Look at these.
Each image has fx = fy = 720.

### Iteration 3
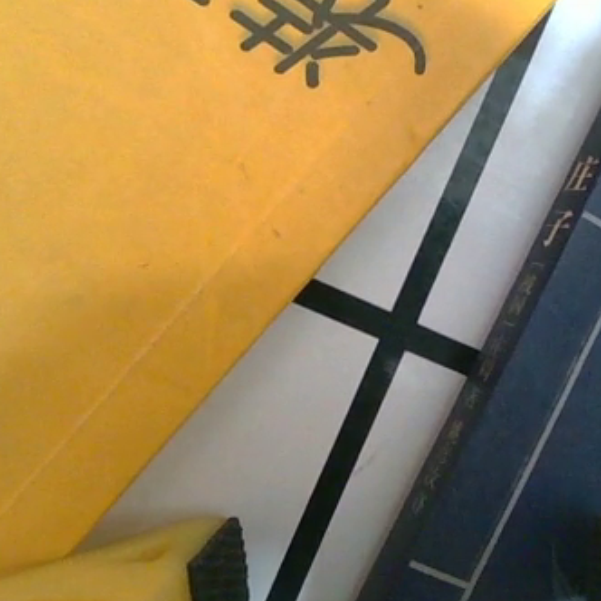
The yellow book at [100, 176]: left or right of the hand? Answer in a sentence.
Horizontally, the yellow book at [100, 176] is offset from the gripper to the left.


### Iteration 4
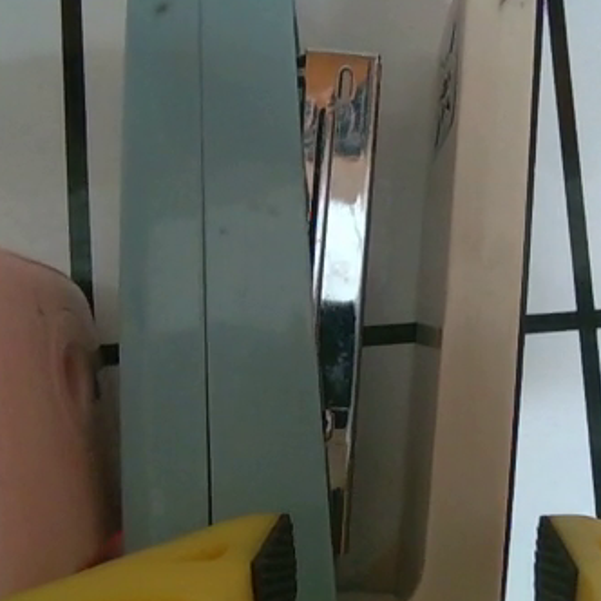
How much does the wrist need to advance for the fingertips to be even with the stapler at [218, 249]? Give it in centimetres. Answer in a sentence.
The forward offset of the stapler at [218, 249] from the gripper's fingertips along the gripper's pointing direction is 2.7 cm.

